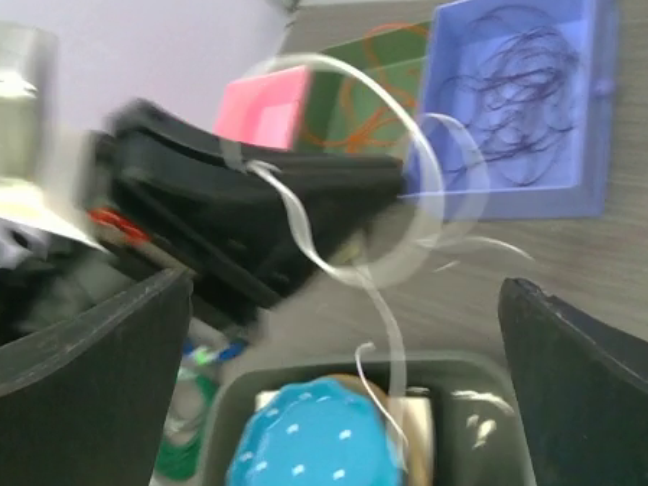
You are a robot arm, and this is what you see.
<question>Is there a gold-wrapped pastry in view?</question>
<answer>Nope</answer>
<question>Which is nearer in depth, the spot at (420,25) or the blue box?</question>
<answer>The blue box</answer>
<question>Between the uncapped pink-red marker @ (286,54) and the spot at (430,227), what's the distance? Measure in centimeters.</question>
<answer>I don't see the uncapped pink-red marker anywhere in the frame.</answer>
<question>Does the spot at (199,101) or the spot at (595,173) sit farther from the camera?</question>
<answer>The spot at (199,101)</answer>
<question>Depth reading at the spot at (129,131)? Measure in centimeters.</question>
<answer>22.6 cm</answer>
